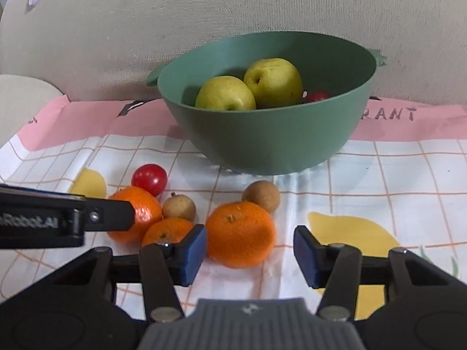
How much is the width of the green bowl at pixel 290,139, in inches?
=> About 5.8 inches across.
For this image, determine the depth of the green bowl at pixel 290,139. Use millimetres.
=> 192 millimetres from the camera.
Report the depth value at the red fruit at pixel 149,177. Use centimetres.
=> About 23.6 centimetres.
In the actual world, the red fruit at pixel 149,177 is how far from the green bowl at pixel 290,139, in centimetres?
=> About 12.5 centimetres, straight-line.
